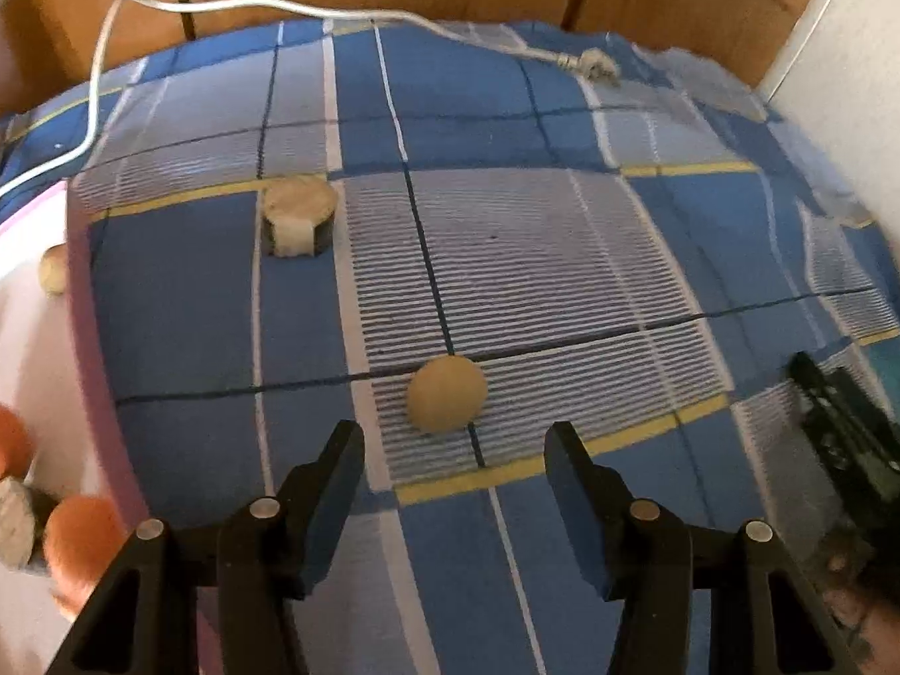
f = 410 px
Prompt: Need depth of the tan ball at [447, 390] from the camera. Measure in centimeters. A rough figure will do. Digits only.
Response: 13

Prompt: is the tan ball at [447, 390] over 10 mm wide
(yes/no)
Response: yes

